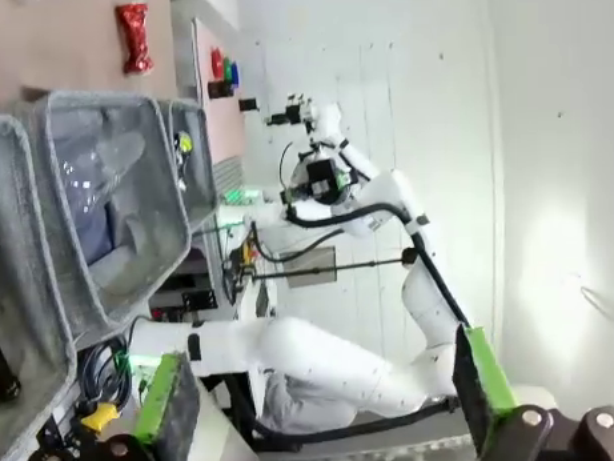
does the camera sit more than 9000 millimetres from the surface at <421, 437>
no
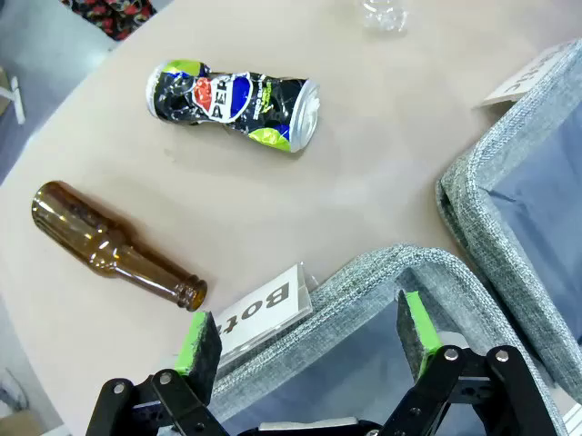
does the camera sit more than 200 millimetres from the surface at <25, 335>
yes
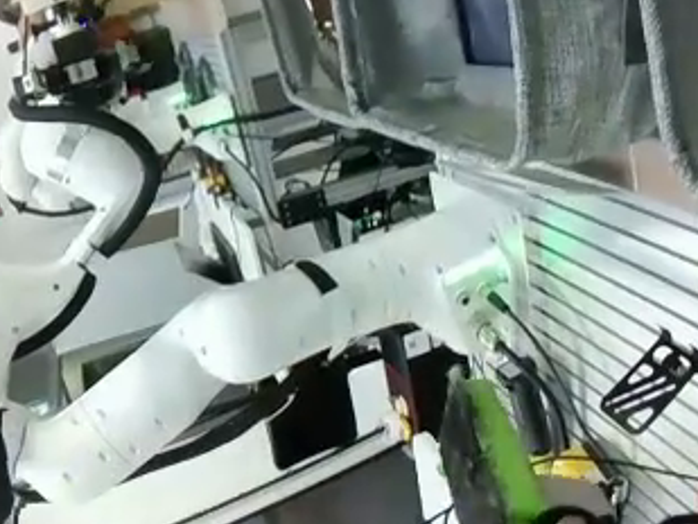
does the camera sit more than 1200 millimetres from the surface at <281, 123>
yes
